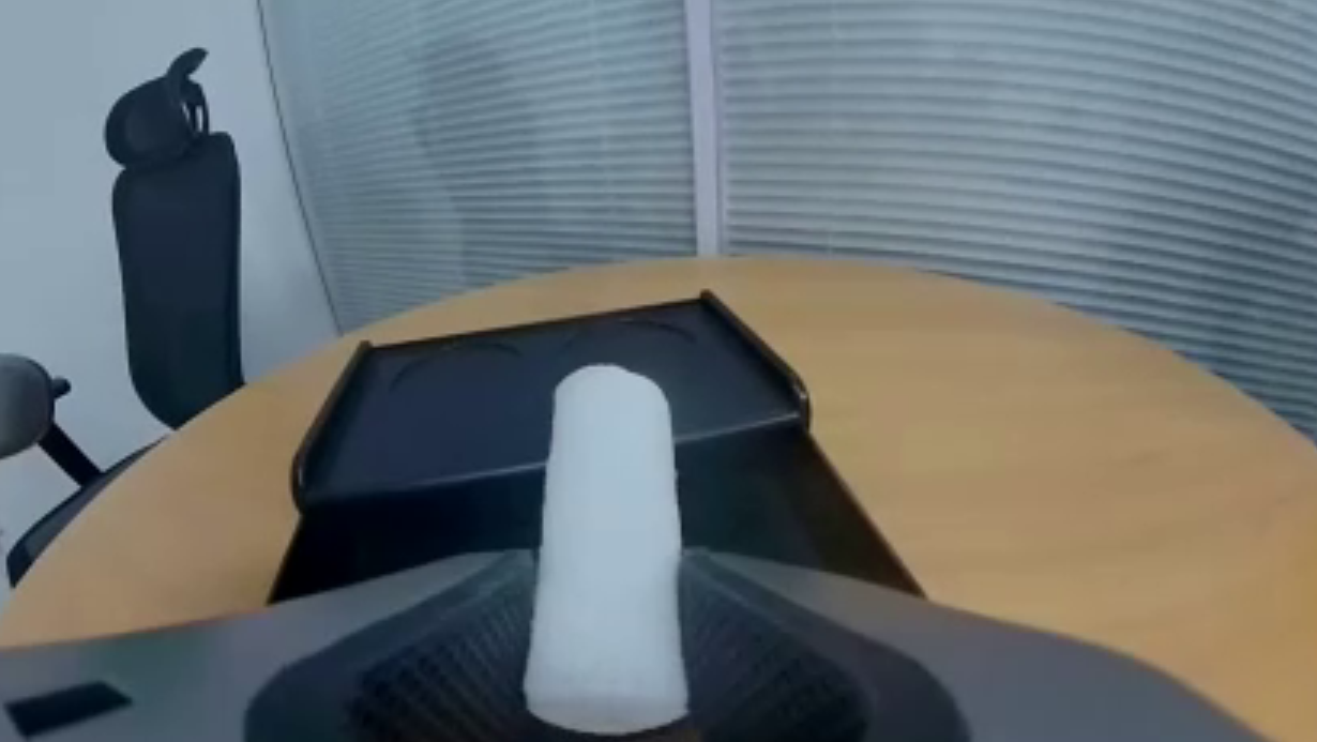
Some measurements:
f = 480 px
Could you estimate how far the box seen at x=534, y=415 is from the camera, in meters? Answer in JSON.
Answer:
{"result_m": 0.226}
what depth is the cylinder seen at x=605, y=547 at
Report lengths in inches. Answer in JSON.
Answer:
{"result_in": 4.1}
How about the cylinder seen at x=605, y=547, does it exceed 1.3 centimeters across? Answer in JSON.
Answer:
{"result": true}
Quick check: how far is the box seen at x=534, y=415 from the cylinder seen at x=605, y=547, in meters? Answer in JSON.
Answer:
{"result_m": 0.127}
